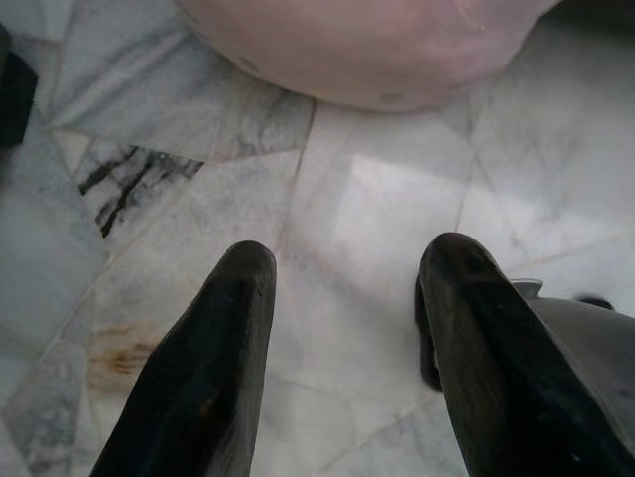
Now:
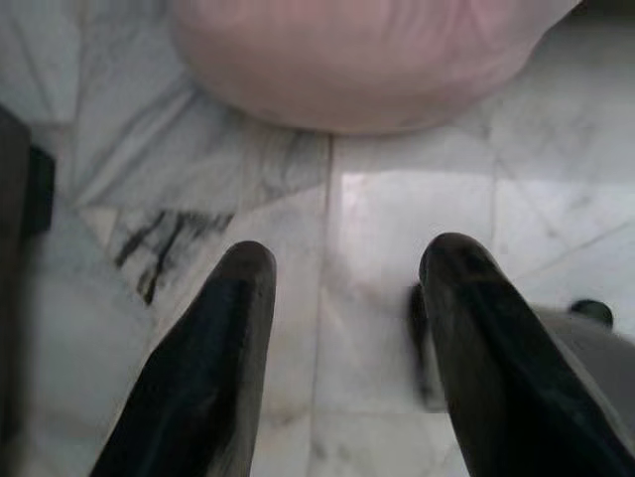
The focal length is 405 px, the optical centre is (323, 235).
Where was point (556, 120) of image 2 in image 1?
[542, 130]
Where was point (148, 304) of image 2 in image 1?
[104, 236]
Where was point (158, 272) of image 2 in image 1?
[119, 207]
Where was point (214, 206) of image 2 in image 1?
[186, 151]
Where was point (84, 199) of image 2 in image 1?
[60, 120]
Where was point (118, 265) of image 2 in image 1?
[82, 193]
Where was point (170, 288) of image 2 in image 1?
[128, 224]
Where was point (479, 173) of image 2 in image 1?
[455, 168]
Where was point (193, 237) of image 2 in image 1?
[160, 178]
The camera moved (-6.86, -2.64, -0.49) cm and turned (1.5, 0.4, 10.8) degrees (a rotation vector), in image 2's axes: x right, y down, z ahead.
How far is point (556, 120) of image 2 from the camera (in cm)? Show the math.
Match in image 1: (542, 130)
Lens distortion: small
Without the rotation = (542, 130) rotated by (-1.5, -0.4, -10.8) degrees = (514, 103)
Shift in x = 514 - 556 = -42 px
Pixels from centre = 514 - 323 = 191 px
Depth = (focal length * move right - pixels from centre * move ahead) / shift = (405 * (-6.86) - 191 * (-0.49)) / (-42) = (-2778.3 - (-93.59)) / (-42) = -2684.71 / (-42) = 63.9 cm
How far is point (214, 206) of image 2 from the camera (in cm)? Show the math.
Match in image 1: (186, 151)
Lens distortion: small
Without the rotation = (186, 151) rotated by (-1.5, -0.4, -10.8) degrees = (171, 189)
Shift in x = 171 - 214 = -43 px
Pixels from centre = 171 - 323 = -152 px
Depth = (focal length * move right - pixels from centre * move ahead) / shift = (405 * (-6.86) - (-152) * (-0.49)) / (-43) = (-2778.3 - 74.48) / (-43) = -2852.78 / (-43) = 66.3 cm
